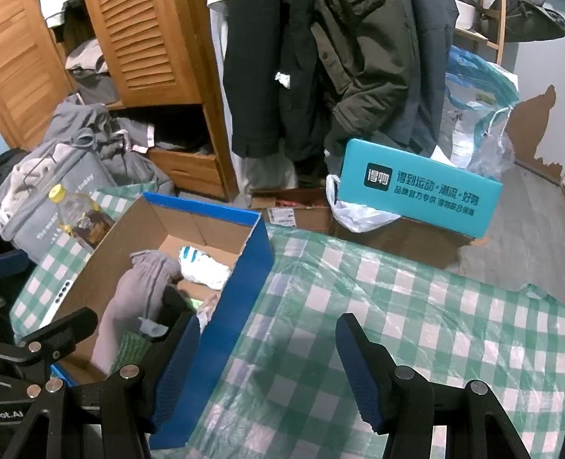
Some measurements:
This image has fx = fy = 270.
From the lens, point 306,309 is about 36.4 cm away.
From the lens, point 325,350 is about 33.3 cm away.
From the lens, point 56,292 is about 42.0 cm away.
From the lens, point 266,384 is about 30.0 cm away.
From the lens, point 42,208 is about 47.8 cm away.
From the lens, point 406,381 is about 6.9 cm away.
